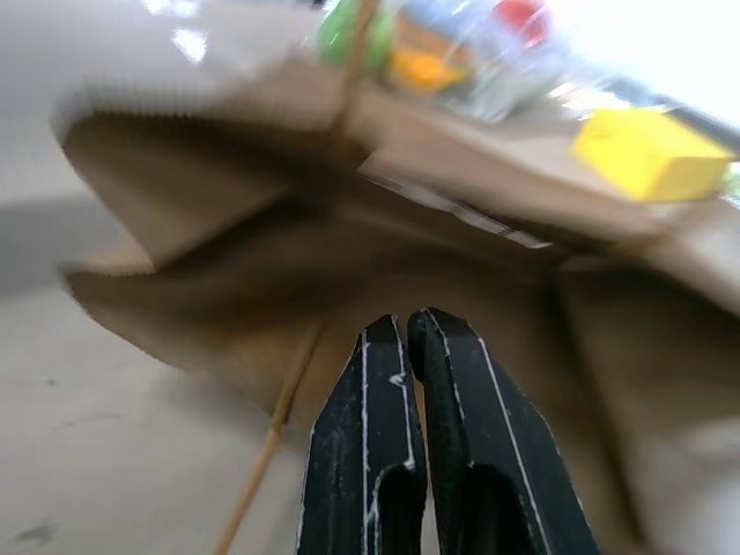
Quick one: depth of point (485, 65), in m? Digits only.
0.38
Quick one: depth of point (473, 110), in m? Digits only.
0.40
Quick one: depth of point (453, 112), in m? Digits only.
0.41
Quick one: depth of point (438, 113), in m? Digits only.
0.40
